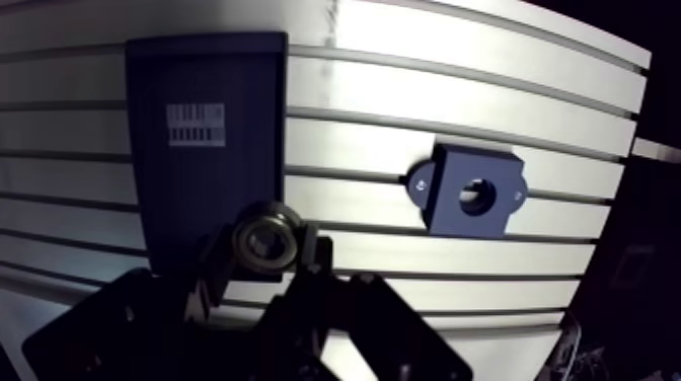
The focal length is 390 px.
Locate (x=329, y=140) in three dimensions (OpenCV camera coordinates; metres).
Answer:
(-0.005, -0.050, 0.317)

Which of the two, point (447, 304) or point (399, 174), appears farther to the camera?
point (447, 304)

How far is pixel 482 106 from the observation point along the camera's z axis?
308 millimetres

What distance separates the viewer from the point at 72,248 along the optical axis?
13.73 inches

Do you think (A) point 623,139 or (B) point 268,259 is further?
(A) point 623,139

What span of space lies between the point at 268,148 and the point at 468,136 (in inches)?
6.79

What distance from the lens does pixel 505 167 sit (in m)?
0.31

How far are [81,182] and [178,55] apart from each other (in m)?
0.16

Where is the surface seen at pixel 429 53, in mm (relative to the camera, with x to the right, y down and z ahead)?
(74, -118, 288)

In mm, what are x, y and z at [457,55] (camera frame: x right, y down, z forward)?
(98, -118, 289)

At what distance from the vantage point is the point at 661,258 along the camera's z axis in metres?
1.66

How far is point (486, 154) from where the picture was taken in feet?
1.01

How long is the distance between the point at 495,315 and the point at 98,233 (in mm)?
444

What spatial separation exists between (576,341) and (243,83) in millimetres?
505

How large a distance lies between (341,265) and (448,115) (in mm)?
171

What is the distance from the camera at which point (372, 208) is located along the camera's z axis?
0.34 metres

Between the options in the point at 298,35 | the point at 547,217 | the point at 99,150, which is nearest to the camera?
the point at 298,35

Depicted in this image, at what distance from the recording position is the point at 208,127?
0.30 metres

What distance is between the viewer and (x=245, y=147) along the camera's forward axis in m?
0.31

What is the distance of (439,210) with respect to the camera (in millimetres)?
320

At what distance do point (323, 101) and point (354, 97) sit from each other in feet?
0.08

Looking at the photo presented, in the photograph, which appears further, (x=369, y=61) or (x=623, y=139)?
(x=623, y=139)

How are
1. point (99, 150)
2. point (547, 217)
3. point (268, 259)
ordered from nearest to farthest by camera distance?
point (268, 259) < point (99, 150) < point (547, 217)
